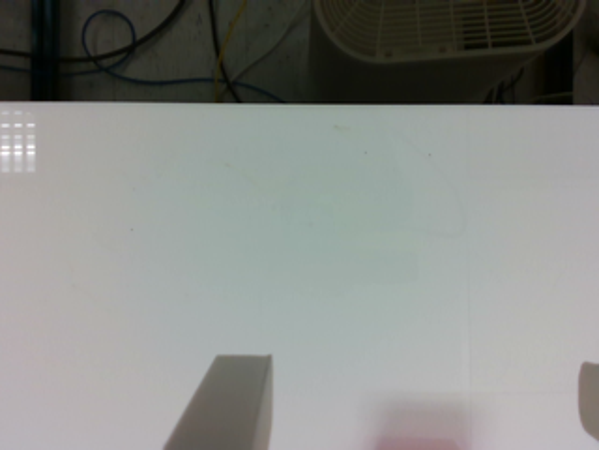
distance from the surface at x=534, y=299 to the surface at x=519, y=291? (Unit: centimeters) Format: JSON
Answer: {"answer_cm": 0.9}
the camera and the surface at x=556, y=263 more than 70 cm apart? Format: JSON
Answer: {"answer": false}
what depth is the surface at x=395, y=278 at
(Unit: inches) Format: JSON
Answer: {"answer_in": 13.0}
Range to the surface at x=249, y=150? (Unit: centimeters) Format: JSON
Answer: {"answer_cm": 33.4}
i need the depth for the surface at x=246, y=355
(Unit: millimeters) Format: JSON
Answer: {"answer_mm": 329}
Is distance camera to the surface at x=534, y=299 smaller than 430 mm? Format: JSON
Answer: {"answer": true}
